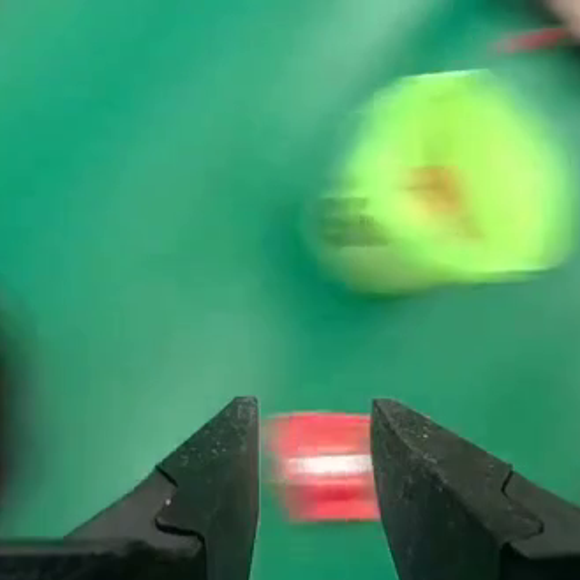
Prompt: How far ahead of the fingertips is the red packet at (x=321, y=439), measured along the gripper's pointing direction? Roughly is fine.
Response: around 25cm

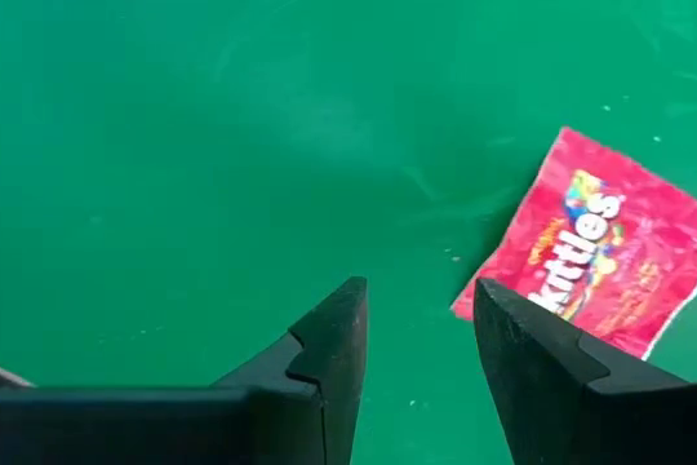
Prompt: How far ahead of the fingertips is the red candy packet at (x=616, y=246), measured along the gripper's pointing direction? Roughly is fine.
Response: around 5cm

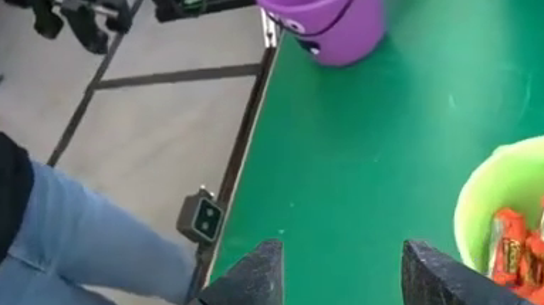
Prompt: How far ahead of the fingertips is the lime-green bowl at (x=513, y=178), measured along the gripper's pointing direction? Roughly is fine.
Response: around 27cm

